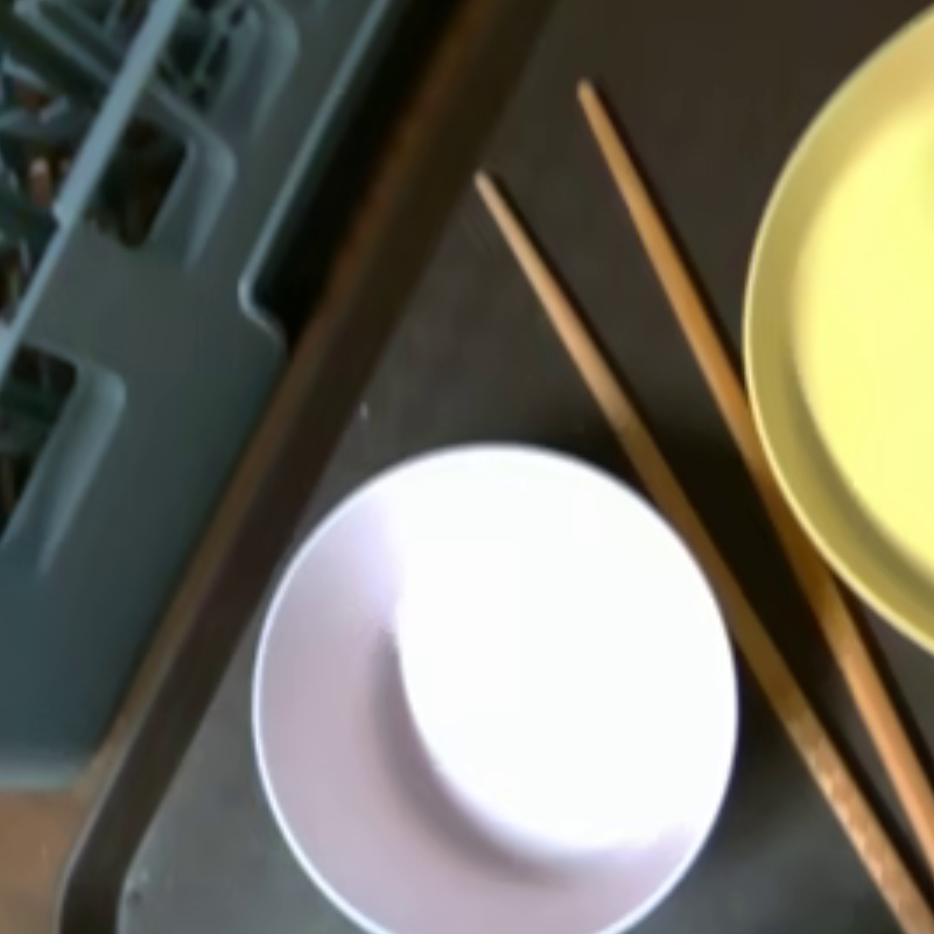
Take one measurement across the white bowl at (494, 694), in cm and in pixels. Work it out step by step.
Actual size ≈ 11.9 cm
Opposite edges: (318, 885), (669, 533)
Size in the image = √((669 - 318)² + (885 - 533)²) = 497 px
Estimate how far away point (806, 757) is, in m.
0.271
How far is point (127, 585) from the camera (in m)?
0.347
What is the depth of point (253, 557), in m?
0.351
